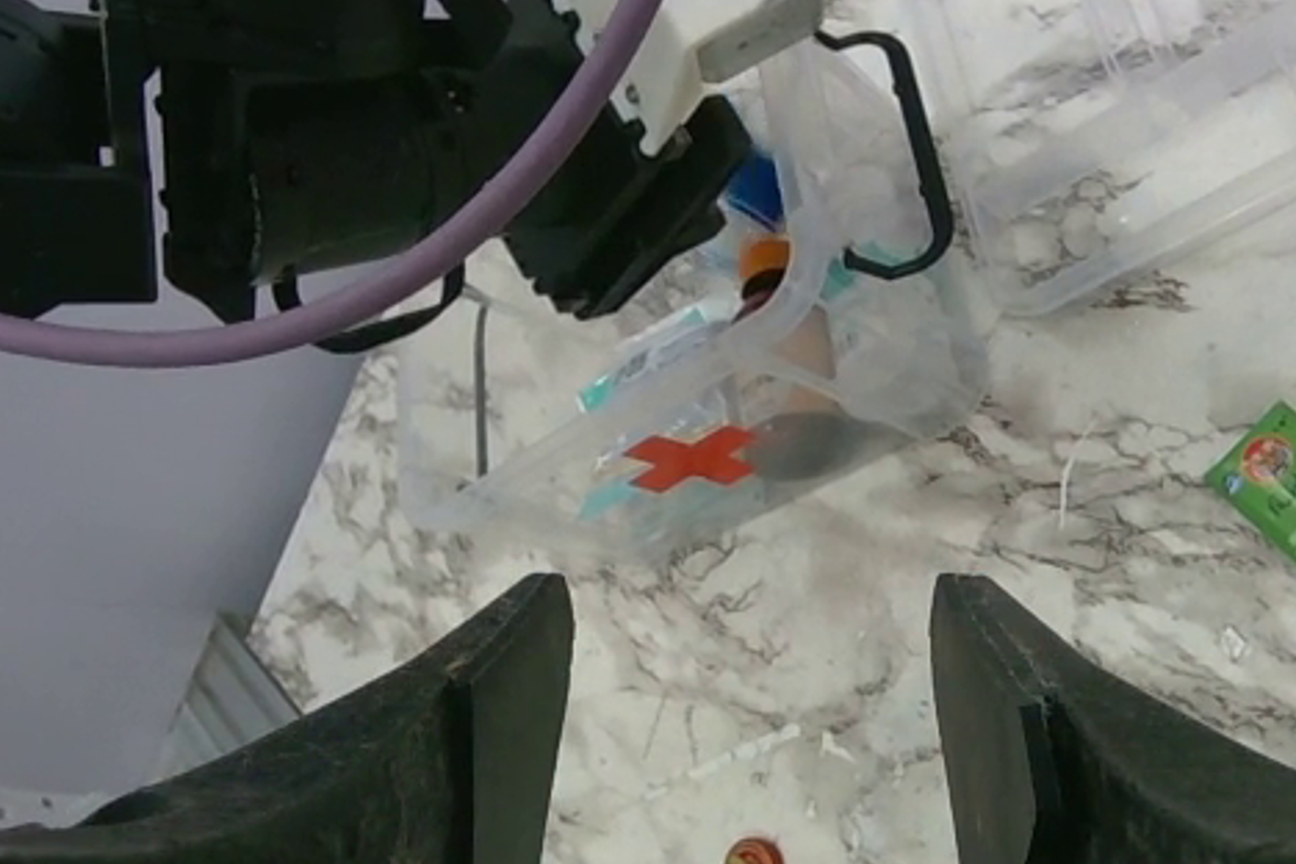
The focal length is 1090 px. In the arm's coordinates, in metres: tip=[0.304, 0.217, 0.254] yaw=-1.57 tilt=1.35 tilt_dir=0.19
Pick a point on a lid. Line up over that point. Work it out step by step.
Lid: pixel (1167, 40)
Spot straight below the gripper: (1271, 761)
Gap right in the image ≈ 0.010 m, after correcting for the viewing angle (in raw pixels, the point is left of the landing spot)
Gap up in the image ≈ 0.263 m
Image right, in the arm's axes = (cos(yaw), sin(yaw)) = (cos(-1.57), sin(-1.57)) = (0.001, -1.000)
Image up, in the arm's axes = (-sin(yaw), cos(yaw)) = (1.000, 0.001)
Move = gap right × image right + gap up × image up = 0.010 × (0.001, -1.000) + 0.263 × (1.000, 0.001) = (0.263, -0.010) m
Goal = tip + move = (0.304, 0.217) + (0.263, -0.010) = (0.567, 0.207) m
Distance to move = √(0.263² + (-0.010)²) = 0.263 m
Lined up already (within 0.02 m)? 0.263 ≥ 0.02, so no
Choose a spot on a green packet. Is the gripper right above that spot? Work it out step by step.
Green packet: pixel (1289, 480)
Spot straight below the gripper: (1271, 761)
Gap right in the image ≈ 0.025 m
Gap up in the image ≈ 0.076 m
Image right, in the arm's axes = (cos(yaw), sin(yaw)) = (cos(-1.57), sin(-1.57)) = (0.001, -1.000)
Image up, in the arm's axes = (-sin(yaw), cos(yaw)) = (1.000, 0.001)
Move = gap right × image right + gap up × image up = 0.025 × (0.001, -1.000) + 0.076 × (1.000, 0.001) = (0.076, -0.025) m
Goal = tip + move = (0.304, 0.217) + (0.076, -0.025) = (0.380, 0.192) m
Distance to move = √(0.076² + (-0.025)²) = 0.080 m
Lined up (within 0.02 m)? 0.080 ≥ 0.02, so no
